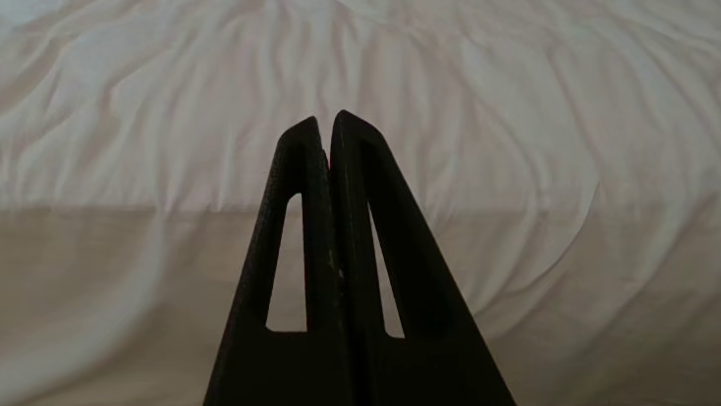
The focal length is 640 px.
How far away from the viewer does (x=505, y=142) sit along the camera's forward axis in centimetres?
45.1

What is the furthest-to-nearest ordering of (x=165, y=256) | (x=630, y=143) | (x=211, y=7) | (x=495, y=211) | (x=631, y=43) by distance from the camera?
(x=631, y=43) > (x=211, y=7) > (x=630, y=143) > (x=495, y=211) > (x=165, y=256)

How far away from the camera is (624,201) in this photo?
1.474ft

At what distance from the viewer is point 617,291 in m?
0.469

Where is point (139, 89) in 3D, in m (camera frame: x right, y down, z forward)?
(-0.152, -0.077, 0.423)

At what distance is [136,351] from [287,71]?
0.229 m

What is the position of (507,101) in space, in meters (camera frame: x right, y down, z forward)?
(0.100, -0.072, 0.472)

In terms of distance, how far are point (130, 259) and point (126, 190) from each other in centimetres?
4.8

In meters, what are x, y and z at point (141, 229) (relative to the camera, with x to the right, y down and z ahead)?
(-0.141, 0.017, 0.397)

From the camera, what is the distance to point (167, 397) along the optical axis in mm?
507

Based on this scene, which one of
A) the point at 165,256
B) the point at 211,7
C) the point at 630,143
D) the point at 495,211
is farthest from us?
the point at 211,7

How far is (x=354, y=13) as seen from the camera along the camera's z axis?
1.685 ft

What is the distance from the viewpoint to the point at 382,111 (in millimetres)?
443

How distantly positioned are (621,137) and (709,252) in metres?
0.094

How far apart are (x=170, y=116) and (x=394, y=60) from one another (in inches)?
6.70

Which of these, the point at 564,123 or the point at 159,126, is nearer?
the point at 159,126

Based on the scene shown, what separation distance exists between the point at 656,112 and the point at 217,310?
13.22 inches

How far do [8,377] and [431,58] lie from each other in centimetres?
39.6

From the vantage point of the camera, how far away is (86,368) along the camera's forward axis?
0.455m

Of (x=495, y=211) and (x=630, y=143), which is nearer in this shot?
(x=495, y=211)

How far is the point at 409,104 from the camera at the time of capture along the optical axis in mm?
452

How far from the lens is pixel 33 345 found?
0.442m

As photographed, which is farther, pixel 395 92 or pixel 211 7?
pixel 211 7
